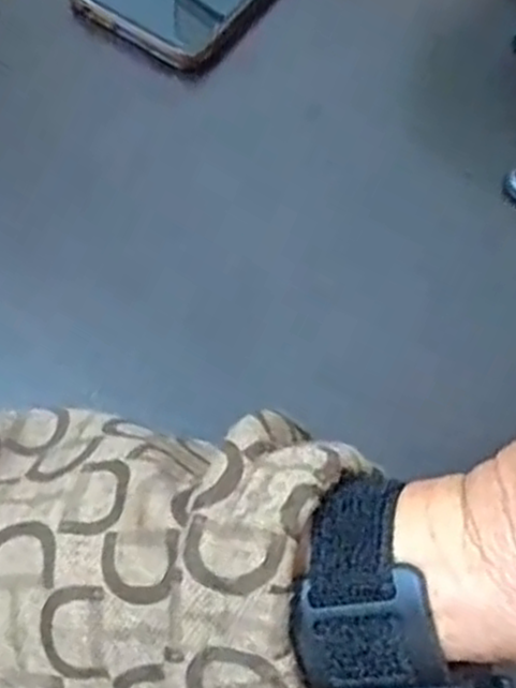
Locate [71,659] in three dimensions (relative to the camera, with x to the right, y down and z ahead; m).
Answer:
(-0.049, 0.084, 0.217)

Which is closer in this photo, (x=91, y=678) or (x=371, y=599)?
(x=371, y=599)

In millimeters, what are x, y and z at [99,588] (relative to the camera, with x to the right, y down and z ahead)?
(-42, 65, 219)

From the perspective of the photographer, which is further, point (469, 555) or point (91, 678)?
point (91, 678)

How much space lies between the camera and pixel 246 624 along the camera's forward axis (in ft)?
0.632

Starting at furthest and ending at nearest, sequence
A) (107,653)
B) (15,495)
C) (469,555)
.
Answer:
(15,495)
(107,653)
(469,555)

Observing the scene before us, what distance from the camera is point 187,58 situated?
0.380 meters

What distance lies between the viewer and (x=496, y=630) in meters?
0.187

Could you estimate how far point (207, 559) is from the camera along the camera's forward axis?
202mm

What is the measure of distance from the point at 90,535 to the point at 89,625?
0.024 meters

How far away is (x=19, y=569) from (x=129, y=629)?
0.036 m

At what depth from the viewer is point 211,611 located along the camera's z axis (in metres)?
0.200

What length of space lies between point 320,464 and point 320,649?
0.150 feet

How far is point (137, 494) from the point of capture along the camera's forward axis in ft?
0.745

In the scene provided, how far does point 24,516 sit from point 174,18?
24.0cm

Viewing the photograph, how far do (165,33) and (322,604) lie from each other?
0.898ft

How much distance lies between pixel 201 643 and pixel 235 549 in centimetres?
2.4

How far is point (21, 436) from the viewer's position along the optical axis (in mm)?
271

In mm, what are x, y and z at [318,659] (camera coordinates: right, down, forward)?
(14, 76, 199)

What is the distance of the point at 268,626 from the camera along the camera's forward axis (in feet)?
0.631

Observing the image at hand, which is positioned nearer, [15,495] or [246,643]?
[246,643]

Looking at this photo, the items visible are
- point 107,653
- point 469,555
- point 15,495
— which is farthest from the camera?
point 15,495

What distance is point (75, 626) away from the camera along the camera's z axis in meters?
0.217
